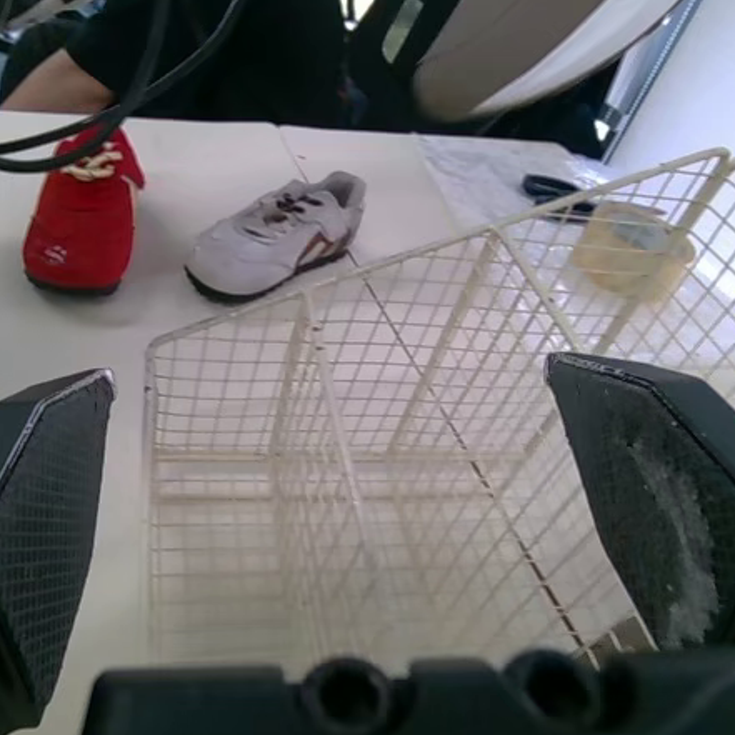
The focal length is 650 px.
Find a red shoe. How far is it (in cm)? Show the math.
Position in the image: (77, 244)
Edges: (39, 201), (134, 219)
Apparent size = sqrt((134 - 39)**2 + (219 - 201)**2) = 97 px
True size ~ 6.6 cm
Distance = focal length * true size / apparent size = 650 * 6.6 / 97 = 44.2 cm
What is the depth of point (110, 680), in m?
0.047
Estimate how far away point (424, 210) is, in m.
0.655
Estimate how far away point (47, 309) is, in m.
0.443
